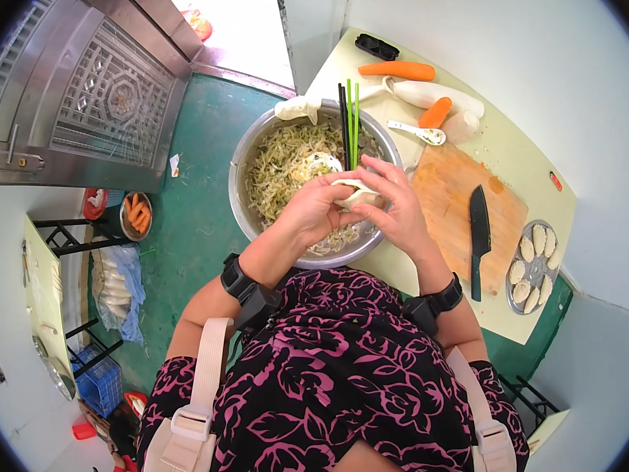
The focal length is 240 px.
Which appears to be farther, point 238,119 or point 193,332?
point 238,119

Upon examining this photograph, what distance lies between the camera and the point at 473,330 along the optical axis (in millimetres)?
293

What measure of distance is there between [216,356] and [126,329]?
177.8cm

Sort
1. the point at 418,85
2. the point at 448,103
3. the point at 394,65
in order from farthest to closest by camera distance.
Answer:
the point at 394,65, the point at 418,85, the point at 448,103

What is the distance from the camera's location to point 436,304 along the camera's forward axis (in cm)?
30.7

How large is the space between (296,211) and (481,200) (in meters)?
0.50

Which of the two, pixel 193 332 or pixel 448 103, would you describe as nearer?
pixel 193 332

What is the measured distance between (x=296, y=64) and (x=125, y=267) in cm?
141.9

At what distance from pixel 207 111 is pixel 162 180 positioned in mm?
492

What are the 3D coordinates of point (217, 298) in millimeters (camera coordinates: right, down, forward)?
(-124, 79, 284)

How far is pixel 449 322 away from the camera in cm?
30.0

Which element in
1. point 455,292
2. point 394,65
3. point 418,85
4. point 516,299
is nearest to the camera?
point 455,292

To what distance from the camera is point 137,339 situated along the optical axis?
52.04 inches

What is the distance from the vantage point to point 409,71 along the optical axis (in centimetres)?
46.3

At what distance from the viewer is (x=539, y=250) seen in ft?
1.70

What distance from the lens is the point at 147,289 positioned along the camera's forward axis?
1302 millimetres

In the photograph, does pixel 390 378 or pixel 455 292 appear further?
pixel 455 292

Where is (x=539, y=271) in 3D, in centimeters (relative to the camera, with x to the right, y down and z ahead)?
(74.0, 11.5, 52.8)

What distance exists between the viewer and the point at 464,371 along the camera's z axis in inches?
8.48

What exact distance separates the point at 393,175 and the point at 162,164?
4.578 feet

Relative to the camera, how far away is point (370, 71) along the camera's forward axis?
48.1 cm

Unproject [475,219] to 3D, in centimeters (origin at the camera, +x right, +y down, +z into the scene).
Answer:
(39.6, -4.3, 50.0)

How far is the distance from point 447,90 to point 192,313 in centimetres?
66.4
